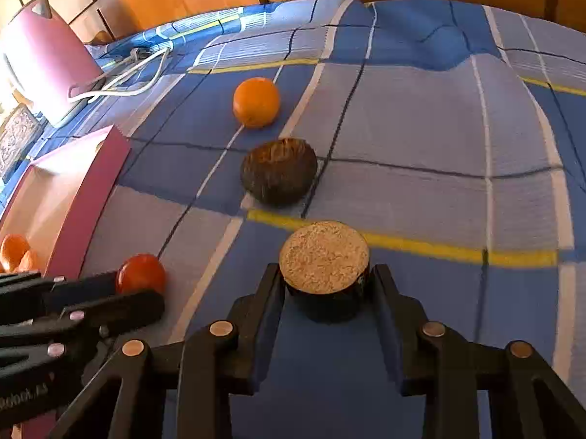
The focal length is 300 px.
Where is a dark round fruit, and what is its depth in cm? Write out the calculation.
Position in the image: (277, 171)
Opposite edges: (240, 172), (316, 172)
Span in the image = 316 - 240 = 76 px
True span ≈ 4.3 cm
Depth = focal length × true span / span in the image = 300 × 4.3 / 76 = 17.0 cm
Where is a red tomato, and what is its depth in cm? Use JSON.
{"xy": [142, 270], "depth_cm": 12.9}
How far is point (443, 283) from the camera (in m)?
0.122
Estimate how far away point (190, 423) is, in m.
0.043
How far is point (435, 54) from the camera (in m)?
0.222
